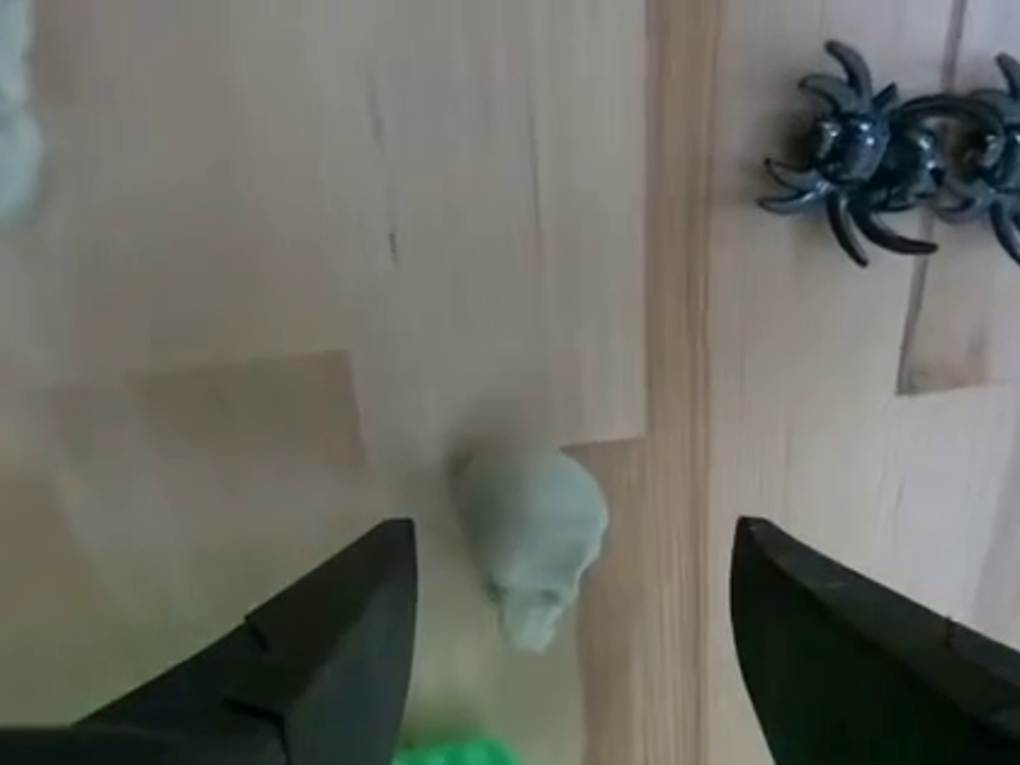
**Width of the cream skull please. Answer in cm. Roughly is fine.**
2

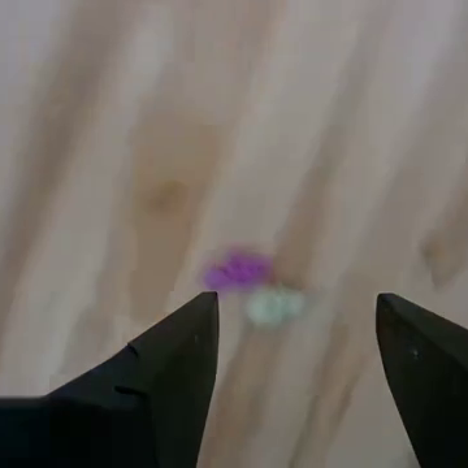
**Width of the purple trinket please. Answer in cm. Roughly is fine.**
2

